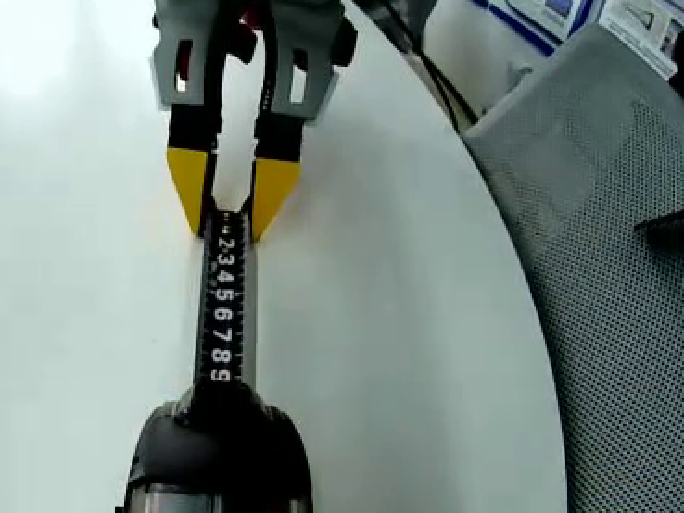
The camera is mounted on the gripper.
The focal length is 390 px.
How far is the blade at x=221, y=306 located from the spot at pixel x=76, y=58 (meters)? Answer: 0.353
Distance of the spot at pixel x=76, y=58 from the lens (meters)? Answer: 0.312
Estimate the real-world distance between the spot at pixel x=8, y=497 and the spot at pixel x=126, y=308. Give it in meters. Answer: 0.107
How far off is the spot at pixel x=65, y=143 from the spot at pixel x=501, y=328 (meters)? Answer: 0.317
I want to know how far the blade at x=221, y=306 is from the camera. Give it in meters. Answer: 0.168
